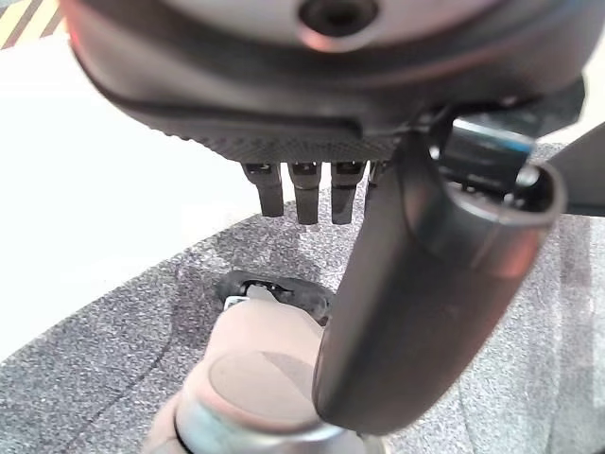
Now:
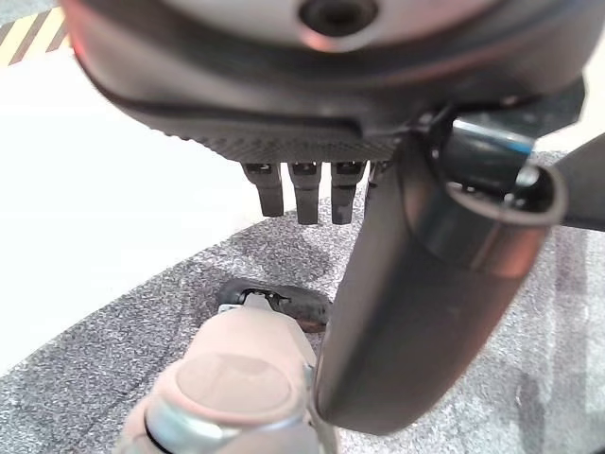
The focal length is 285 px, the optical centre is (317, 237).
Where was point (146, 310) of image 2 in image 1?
[141, 303]
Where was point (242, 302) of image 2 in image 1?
[244, 294]
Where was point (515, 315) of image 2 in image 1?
[521, 308]
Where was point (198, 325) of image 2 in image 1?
[196, 319]
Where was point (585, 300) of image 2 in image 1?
[590, 292]
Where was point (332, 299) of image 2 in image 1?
[335, 292]
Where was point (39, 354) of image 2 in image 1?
[27, 349]
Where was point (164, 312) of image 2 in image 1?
[161, 305]
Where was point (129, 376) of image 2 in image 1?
[124, 373]
